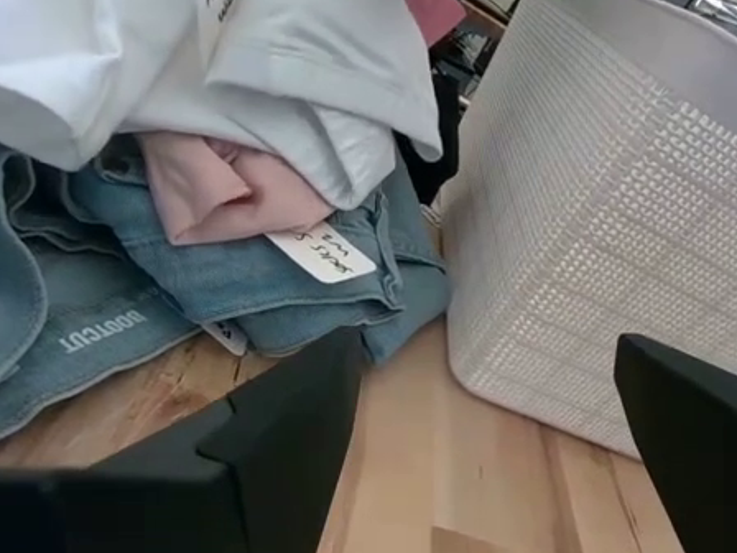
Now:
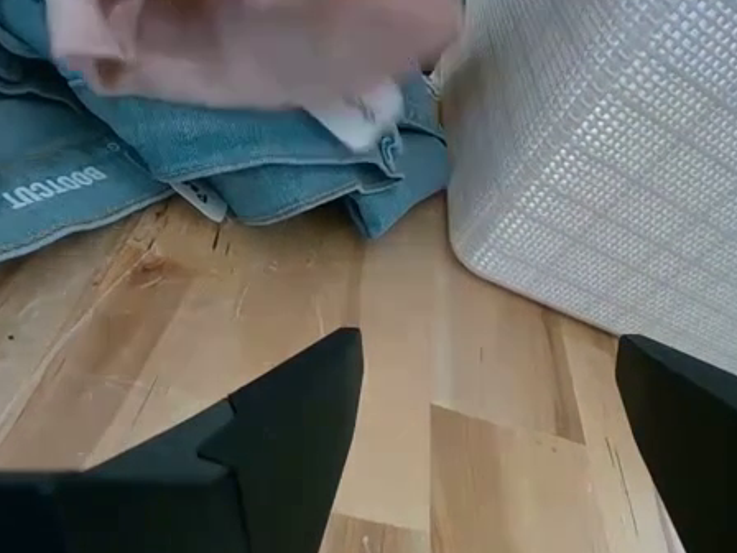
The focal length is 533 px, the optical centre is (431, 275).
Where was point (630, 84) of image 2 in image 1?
[598, 231]
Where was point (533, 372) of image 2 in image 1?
[531, 490]
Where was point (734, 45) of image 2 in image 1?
[681, 200]
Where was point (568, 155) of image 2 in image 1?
[550, 289]
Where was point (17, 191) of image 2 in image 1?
[71, 337]
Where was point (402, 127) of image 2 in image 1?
[402, 261]
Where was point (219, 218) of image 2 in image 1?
[240, 351]
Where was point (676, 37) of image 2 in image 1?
[631, 194]
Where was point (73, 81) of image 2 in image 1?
[126, 242]
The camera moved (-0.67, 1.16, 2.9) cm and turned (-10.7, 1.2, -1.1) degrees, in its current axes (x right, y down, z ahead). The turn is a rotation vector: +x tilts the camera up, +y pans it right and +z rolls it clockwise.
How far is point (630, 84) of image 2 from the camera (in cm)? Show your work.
In image 1: (598, 231)
Lens distortion: small
Without the rotation = (598, 231) rotated by (10.7, -1.2, 1.1) degrees = (593, 132)
Disparity in y = 132 - 84 = 48 px
Pixels from centre = 132 - 275 = -143 px
Depth = (focal length · move down - pixels from centre · move ahead) / disparity = (533 · 1.16 - (-143) · 2.9) / 48 = (618.28 - (-414.7)) / 48 = 1032.98 / 48 = 21.5 cm
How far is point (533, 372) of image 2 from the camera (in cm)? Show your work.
In image 1: (531, 490)
Lens distortion: small
Without the rotation = (531, 490) rotated by (10.7, -1.2, 1.1) degrees = (511, 382)
Disparity in x = 511 - 533 = -22 px
Pixels from centre = 511 - 431 = 80 px
Depth = (focal length · move right - pixels from centre · move ahead) / disparity = (533 · (-0.67) - 80 · 2.9) / (-22) = (-357.11 - 232) / (-22) = -589.11 / (-22) = 26.8 cm
